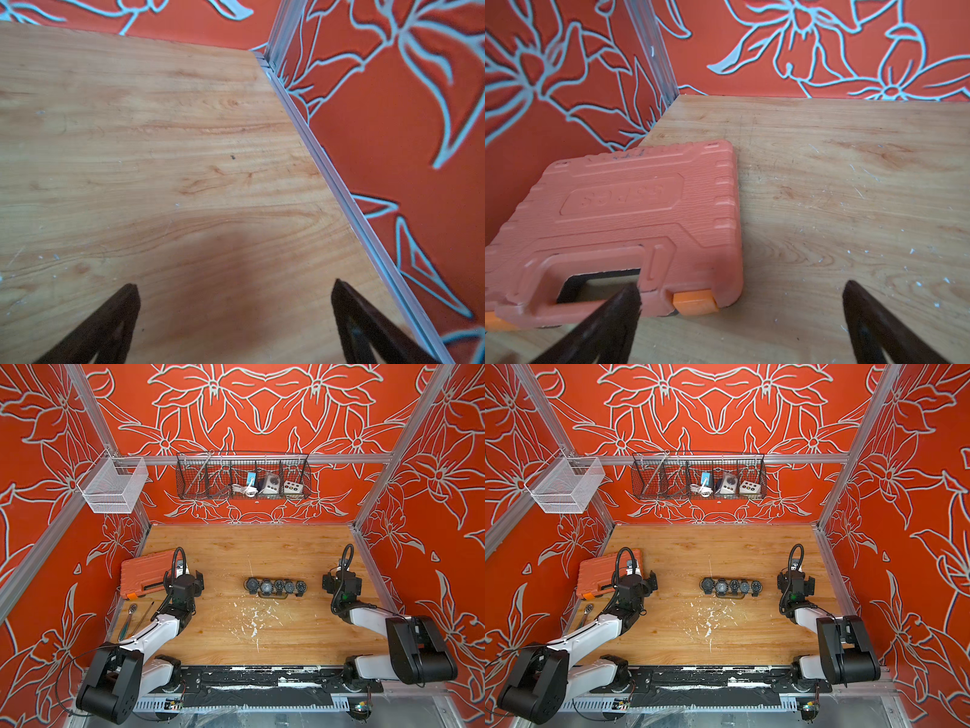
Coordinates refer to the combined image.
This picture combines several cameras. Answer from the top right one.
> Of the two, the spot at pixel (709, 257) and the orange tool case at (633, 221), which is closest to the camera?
spot at pixel (709, 257)
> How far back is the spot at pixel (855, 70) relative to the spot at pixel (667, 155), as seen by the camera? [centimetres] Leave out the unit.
9.5
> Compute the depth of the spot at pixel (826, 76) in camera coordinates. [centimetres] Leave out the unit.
38.8
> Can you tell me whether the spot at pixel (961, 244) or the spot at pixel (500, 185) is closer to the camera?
spot at pixel (961, 244)
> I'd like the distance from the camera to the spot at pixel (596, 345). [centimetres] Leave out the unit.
7.3
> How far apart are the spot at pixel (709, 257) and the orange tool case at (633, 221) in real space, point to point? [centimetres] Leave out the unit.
9.1
